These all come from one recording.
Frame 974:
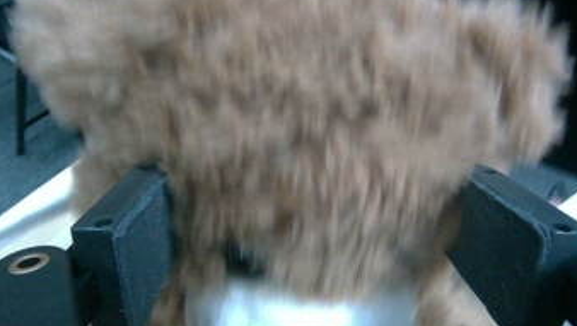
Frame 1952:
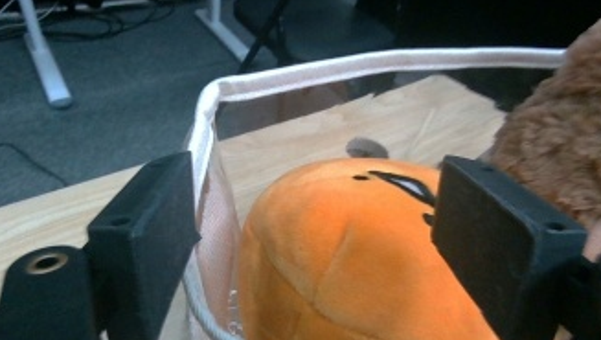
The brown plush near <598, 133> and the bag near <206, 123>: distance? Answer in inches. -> 6 inches
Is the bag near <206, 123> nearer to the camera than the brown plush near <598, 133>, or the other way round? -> the bag
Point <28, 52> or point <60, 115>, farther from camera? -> point <28, 52>
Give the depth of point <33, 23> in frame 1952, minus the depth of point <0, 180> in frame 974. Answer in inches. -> 13 inches
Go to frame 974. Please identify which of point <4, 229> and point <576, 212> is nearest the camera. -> point <576, 212>
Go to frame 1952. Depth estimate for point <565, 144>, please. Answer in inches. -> 7 inches
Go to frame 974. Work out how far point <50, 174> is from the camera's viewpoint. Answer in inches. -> 44 inches
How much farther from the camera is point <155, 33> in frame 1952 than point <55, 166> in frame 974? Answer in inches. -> 25 inches
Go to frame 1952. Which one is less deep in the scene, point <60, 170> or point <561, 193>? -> point <561, 193>
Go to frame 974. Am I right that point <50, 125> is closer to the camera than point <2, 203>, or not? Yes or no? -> no
